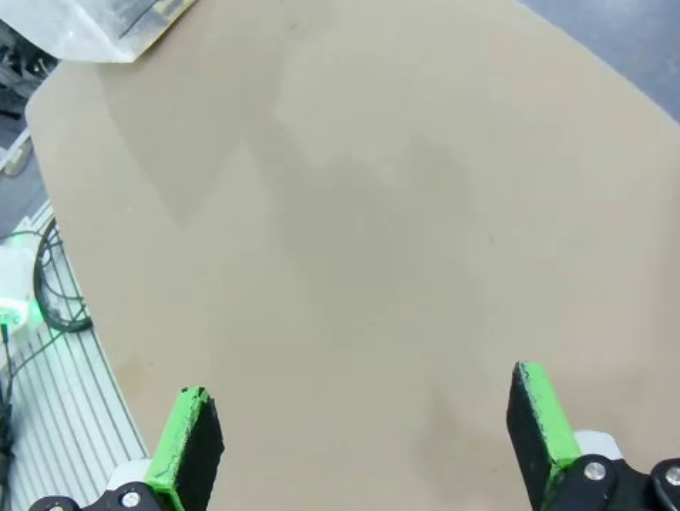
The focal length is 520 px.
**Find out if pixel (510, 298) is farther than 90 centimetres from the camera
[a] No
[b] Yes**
a

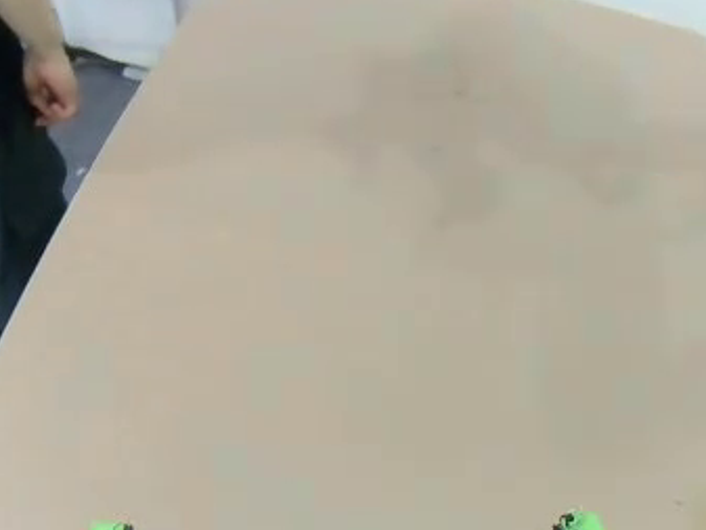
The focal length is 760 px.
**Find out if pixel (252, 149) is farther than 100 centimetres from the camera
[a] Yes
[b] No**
b

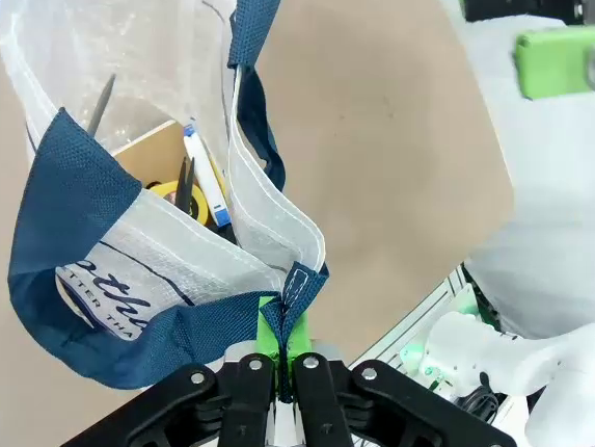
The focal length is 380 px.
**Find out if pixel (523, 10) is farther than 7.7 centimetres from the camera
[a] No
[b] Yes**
b

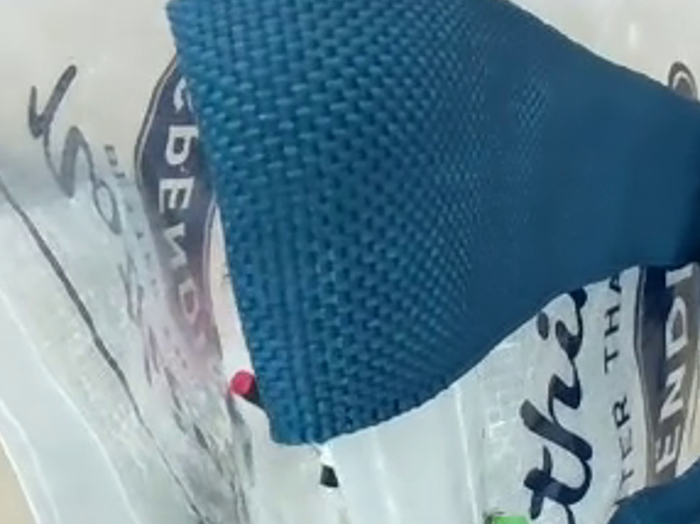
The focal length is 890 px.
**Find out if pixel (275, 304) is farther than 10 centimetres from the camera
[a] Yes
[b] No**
b

